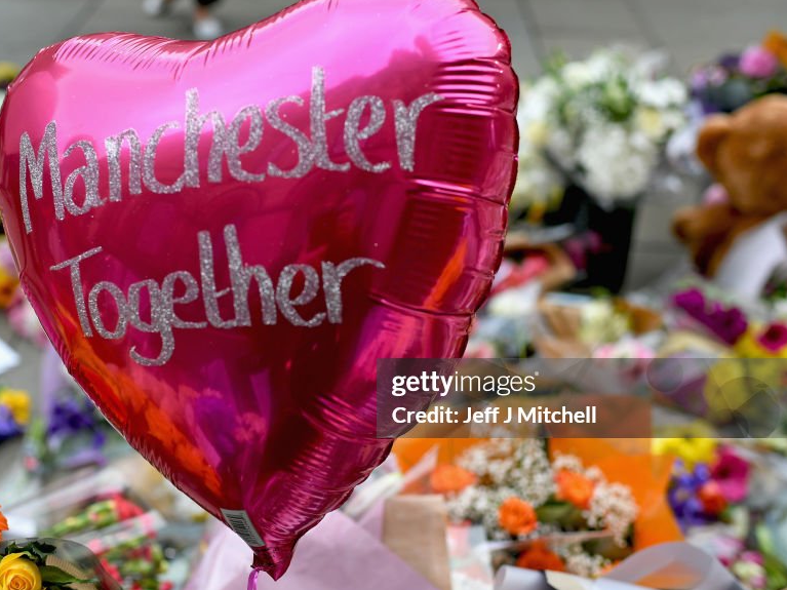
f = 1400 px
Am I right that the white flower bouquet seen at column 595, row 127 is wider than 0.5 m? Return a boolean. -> False
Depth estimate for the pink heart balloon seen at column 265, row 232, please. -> 1.04 m.
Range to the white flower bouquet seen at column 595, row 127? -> 2.32 m.
